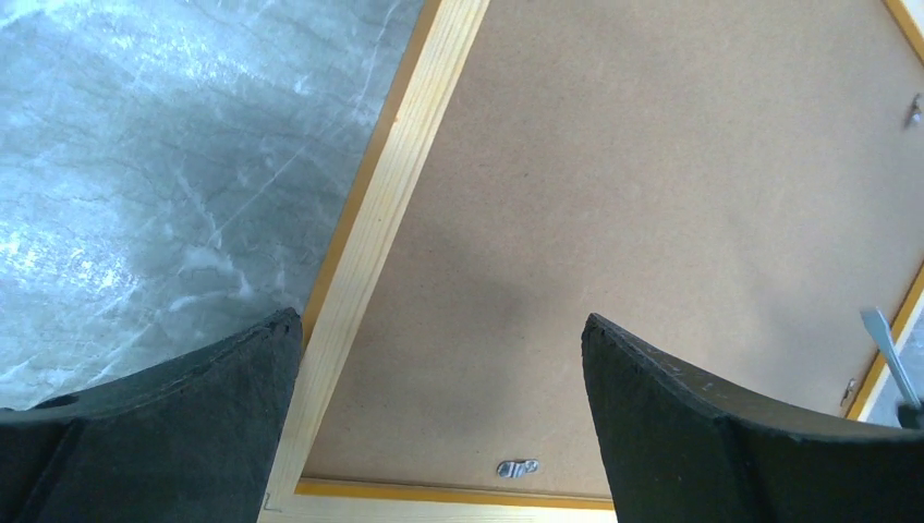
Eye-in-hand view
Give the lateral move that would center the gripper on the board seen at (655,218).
Right by 9.6 cm.
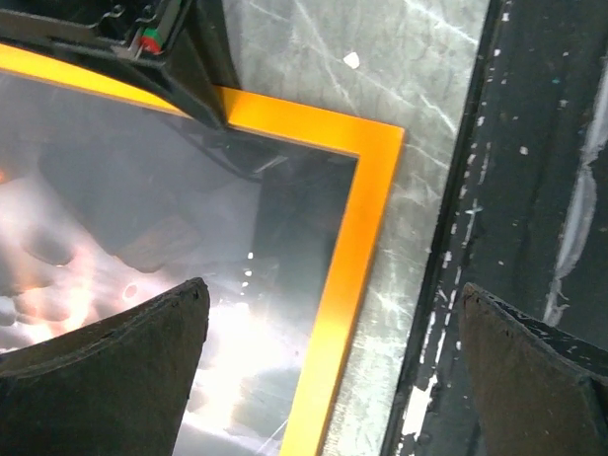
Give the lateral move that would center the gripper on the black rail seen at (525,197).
Right by 10.5 cm.
